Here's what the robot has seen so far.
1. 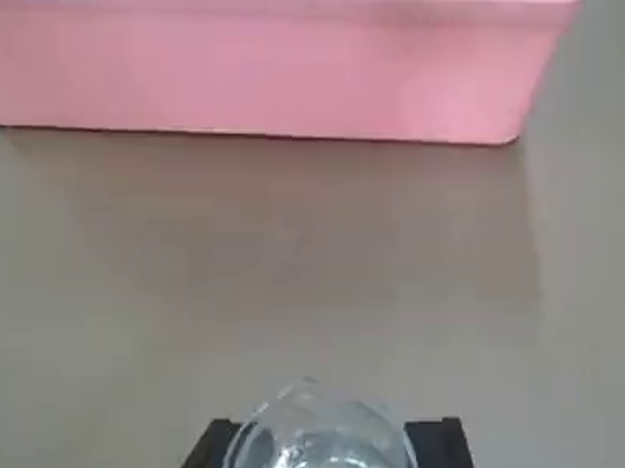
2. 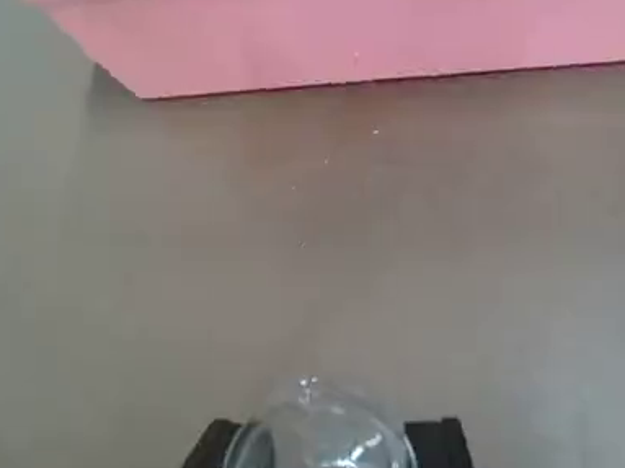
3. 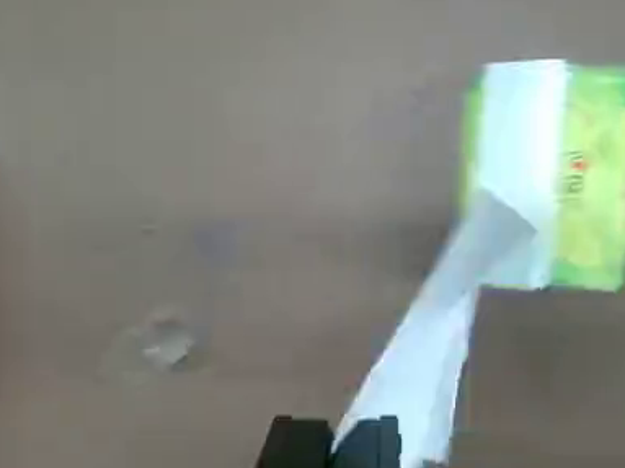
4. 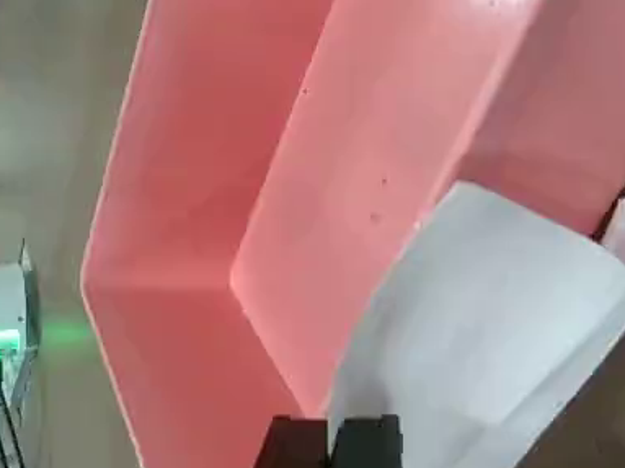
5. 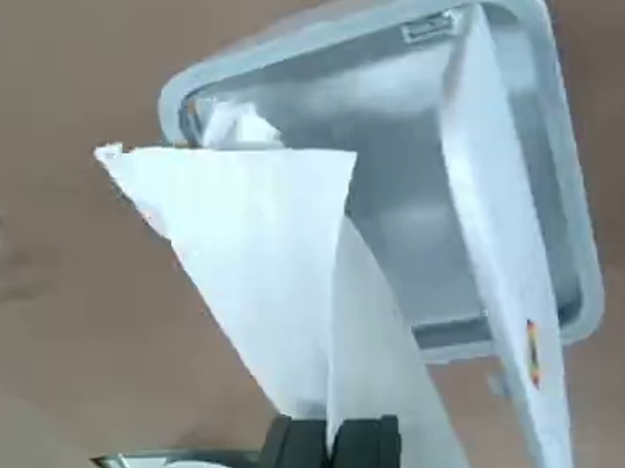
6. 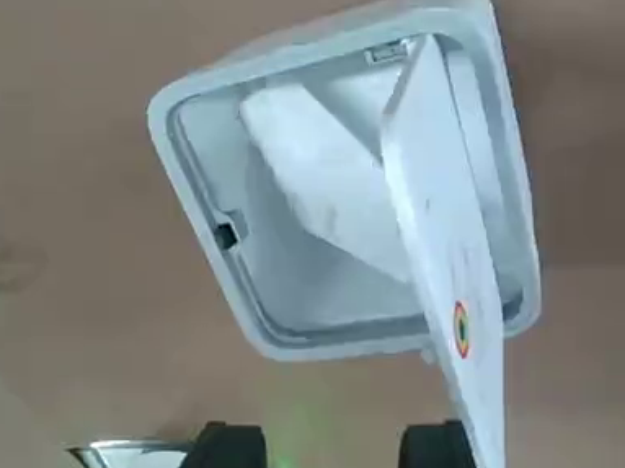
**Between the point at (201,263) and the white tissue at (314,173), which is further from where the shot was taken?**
The point at (201,263).

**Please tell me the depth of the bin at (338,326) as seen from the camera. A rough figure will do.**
13 inches.

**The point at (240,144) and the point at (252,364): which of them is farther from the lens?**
The point at (252,364).

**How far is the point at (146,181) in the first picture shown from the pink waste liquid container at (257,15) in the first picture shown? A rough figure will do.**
4 inches.

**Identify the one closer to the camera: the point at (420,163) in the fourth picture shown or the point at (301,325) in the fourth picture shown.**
The point at (420,163) in the fourth picture shown.

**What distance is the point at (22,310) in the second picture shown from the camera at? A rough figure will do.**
14 inches.

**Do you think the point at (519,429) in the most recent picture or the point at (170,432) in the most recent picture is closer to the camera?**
The point at (519,429) in the most recent picture.

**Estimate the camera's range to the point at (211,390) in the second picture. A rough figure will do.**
12 inches.

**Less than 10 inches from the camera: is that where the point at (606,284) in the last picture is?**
No.

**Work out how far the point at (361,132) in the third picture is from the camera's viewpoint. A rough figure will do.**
17 inches.

